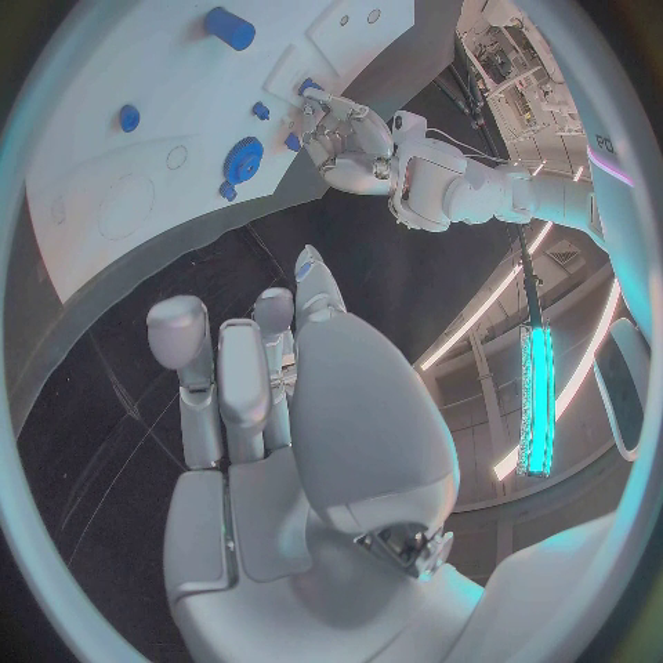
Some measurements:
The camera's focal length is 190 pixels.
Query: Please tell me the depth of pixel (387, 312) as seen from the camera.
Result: 1199 millimeters
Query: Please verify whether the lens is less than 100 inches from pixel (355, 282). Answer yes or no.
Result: yes
